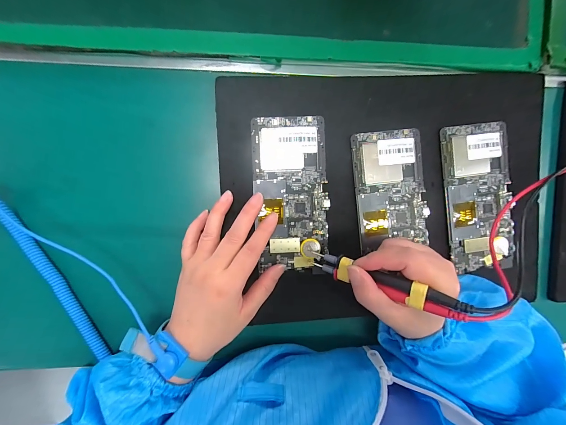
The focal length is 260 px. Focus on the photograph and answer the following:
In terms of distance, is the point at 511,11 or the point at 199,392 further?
the point at 511,11

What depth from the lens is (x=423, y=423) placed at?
19.9 centimetres

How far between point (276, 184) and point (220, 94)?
10.2 cm

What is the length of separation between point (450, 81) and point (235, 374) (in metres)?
0.367

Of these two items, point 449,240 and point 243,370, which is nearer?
point 243,370

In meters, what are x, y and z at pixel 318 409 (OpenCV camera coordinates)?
(0.029, 0.159, 0.212)

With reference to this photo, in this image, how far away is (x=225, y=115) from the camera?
0.256 meters

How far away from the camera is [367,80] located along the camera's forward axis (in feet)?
0.878

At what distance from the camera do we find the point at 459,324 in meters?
0.240

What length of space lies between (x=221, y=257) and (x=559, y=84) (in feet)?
1.390

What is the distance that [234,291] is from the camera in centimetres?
23.1

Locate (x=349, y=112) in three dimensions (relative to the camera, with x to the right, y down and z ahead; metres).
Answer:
(0.068, -0.102, 0.267)

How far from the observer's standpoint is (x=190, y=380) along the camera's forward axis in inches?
9.51

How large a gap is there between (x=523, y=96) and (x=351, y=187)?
0.214 metres

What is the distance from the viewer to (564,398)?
9.34 inches

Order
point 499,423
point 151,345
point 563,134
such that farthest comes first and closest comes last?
point 563,134 → point 499,423 → point 151,345

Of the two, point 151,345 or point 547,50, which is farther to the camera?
point 547,50

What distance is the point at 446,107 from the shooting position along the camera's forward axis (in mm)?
278

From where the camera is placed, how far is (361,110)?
0.881 ft

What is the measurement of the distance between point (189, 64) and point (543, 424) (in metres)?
0.449

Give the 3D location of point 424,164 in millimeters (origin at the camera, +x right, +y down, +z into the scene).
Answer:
(149, -51, 276)

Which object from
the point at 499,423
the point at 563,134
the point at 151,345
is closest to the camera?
the point at 151,345

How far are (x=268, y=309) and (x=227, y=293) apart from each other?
39.7 cm
